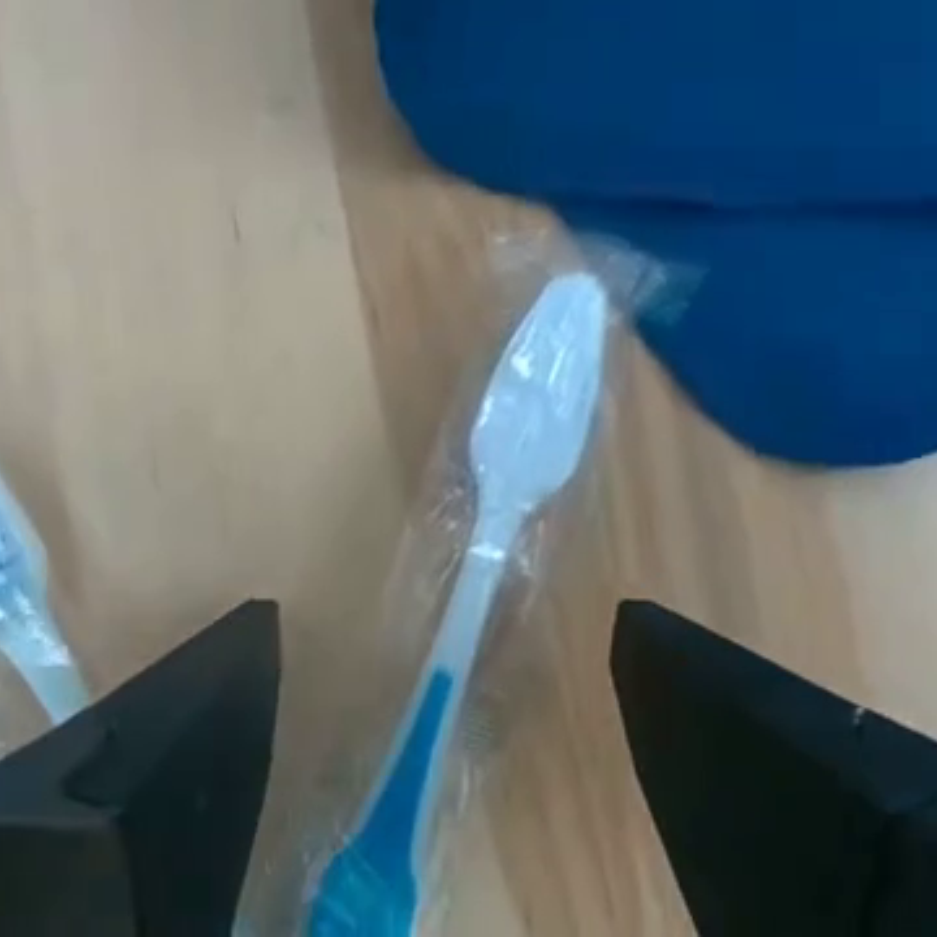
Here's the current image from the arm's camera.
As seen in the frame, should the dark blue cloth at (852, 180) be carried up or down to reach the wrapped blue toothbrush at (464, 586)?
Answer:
Down
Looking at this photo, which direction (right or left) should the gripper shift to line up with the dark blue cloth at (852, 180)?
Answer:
Right
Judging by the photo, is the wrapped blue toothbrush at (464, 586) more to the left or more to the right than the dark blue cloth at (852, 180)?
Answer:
Left
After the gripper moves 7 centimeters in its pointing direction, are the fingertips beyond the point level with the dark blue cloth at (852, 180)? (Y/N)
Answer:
Y
